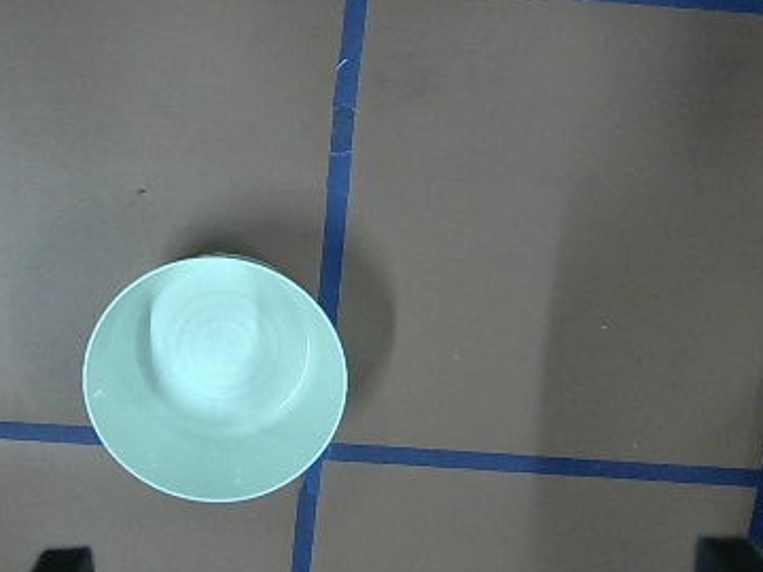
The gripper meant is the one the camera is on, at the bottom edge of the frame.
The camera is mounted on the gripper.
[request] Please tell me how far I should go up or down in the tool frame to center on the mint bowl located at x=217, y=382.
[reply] 65 mm down.
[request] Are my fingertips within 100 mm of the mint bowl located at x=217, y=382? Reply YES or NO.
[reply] NO.
